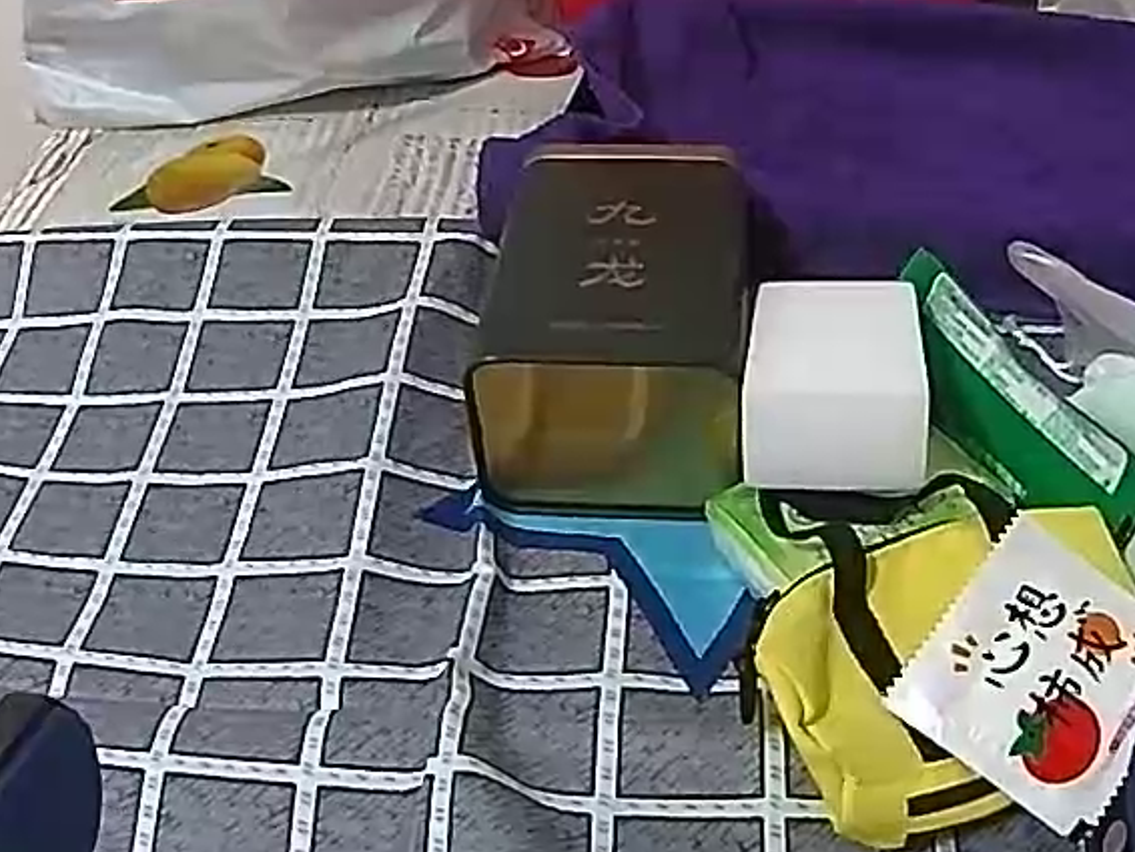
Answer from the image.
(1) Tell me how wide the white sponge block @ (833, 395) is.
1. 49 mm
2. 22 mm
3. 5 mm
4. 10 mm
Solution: 1
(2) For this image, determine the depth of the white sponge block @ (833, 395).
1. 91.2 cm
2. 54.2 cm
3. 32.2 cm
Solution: 3
